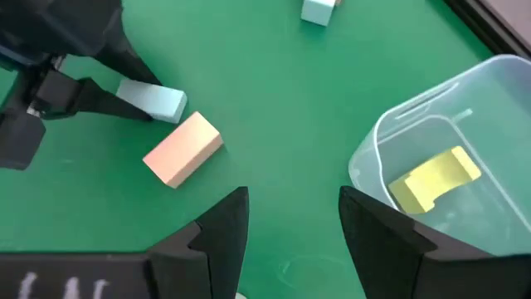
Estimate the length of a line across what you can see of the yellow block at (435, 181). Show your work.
Real span ≈ 2.9 cm
Edges: (424, 163), (443, 193)
Span in the image = sqrt((443 - 424)^2 + (193 - 163)^2) = 36 px
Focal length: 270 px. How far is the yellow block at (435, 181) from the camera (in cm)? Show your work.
Distance from the camera = focal length * real span / span in the image = 270 * 2.9 / 36 = 21.8 cm
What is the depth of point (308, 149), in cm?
24.9
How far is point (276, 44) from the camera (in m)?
0.28
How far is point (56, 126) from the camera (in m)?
0.25
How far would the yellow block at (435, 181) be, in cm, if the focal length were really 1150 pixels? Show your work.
Distance from the camera = focal length * real span / span in the image = 1150 * 2.9 / 36 = 92.6 cm
